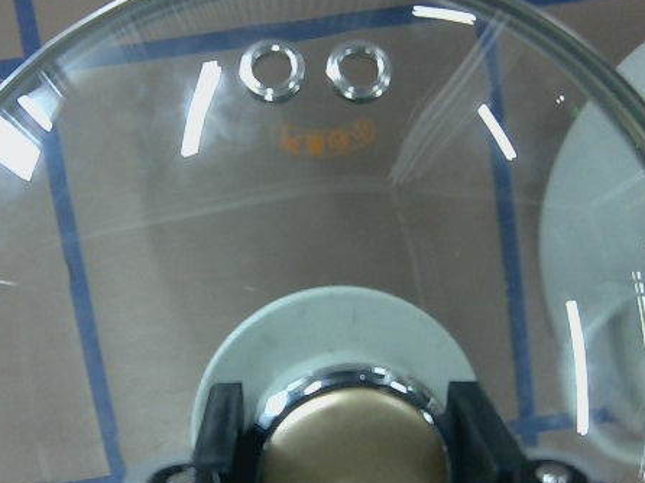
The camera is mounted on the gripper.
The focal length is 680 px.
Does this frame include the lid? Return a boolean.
true

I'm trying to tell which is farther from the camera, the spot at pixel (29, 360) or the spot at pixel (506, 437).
the spot at pixel (29, 360)

